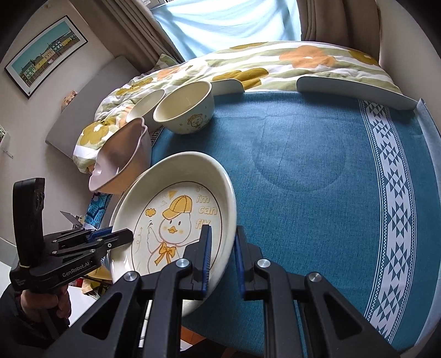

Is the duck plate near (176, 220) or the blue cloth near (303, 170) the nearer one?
The duck plate
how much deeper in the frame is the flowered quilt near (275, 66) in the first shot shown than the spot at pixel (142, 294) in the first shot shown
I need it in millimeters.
About 566 mm
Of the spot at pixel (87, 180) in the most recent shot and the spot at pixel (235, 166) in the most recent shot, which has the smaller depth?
The spot at pixel (235, 166) in the most recent shot
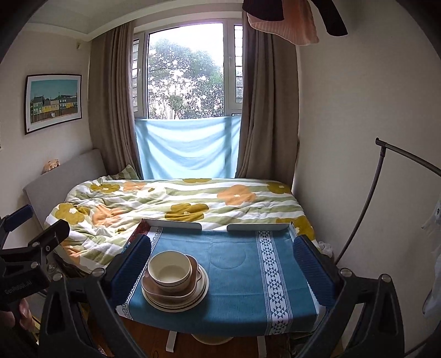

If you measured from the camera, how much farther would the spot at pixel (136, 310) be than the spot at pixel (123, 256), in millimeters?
About 258 mm
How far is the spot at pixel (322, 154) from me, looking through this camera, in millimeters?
About 1068 mm
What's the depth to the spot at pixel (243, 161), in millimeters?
About 1698 mm
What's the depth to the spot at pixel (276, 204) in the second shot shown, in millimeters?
About 1205 mm
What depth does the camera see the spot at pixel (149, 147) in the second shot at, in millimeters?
About 1786 mm
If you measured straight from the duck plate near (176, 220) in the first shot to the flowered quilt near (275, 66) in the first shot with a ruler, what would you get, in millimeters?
About 831 mm
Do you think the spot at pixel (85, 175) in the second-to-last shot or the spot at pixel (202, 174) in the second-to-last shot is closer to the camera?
The spot at pixel (202, 174) in the second-to-last shot
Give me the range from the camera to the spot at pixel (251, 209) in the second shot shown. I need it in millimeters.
About 1187 mm
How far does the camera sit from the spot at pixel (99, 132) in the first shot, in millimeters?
About 827 mm
